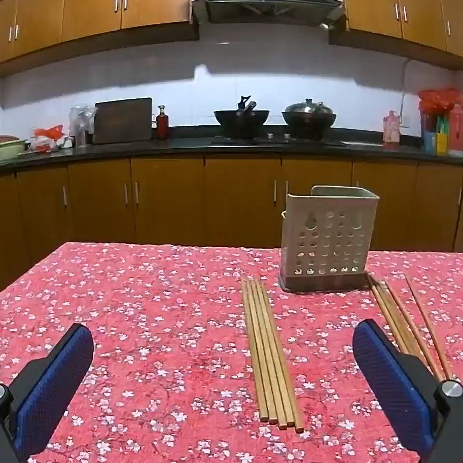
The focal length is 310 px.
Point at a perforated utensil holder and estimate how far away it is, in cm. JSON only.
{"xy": [328, 238], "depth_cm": 41.8}
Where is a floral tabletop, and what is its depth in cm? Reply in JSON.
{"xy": [143, 311], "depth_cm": 39.6}
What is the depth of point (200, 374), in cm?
28.9
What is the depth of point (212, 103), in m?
1.95
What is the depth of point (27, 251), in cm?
170.4
